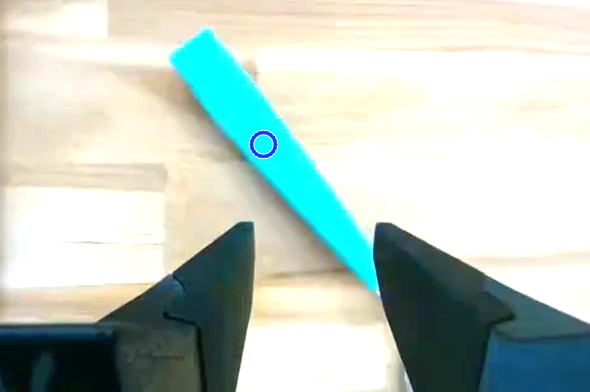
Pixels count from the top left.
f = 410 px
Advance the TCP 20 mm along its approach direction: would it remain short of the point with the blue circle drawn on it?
yes

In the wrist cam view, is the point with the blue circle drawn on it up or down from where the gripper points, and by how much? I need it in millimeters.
13 mm up

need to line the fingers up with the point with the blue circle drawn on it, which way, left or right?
left

